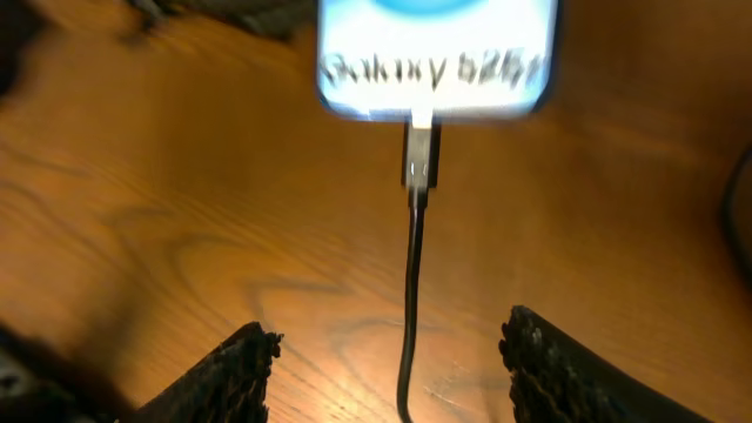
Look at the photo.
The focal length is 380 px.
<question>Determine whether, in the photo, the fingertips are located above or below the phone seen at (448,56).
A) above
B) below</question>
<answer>B</answer>
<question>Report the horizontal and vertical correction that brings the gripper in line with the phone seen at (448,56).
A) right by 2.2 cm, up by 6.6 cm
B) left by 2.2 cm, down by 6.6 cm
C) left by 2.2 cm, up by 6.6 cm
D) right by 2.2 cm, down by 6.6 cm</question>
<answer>A</answer>
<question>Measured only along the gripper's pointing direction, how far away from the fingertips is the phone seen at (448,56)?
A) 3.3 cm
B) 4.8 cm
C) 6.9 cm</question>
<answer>B</answer>
